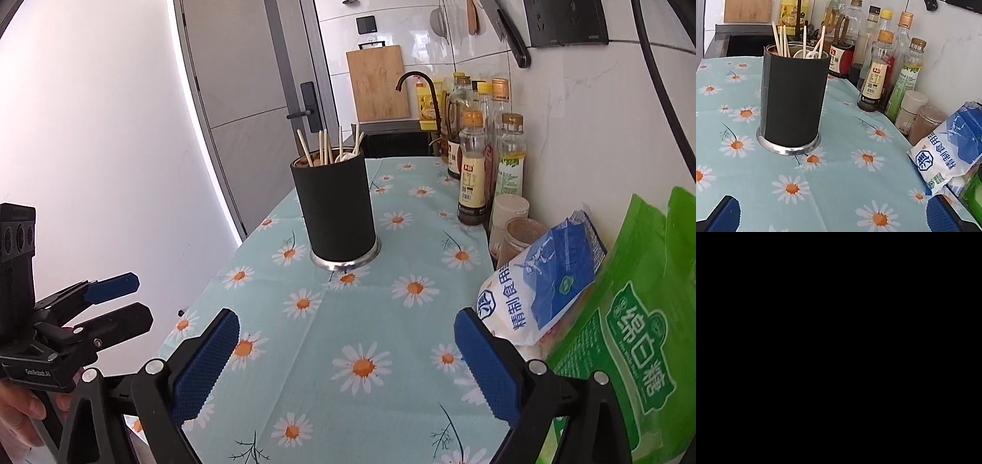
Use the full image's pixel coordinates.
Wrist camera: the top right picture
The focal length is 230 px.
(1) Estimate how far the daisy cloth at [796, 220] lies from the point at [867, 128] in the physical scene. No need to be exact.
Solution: approximately 280 mm
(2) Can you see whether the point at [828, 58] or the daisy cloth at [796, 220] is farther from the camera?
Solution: the point at [828, 58]
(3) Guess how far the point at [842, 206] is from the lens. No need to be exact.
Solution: approximately 309 mm
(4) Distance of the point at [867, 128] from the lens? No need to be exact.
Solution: approximately 504 mm
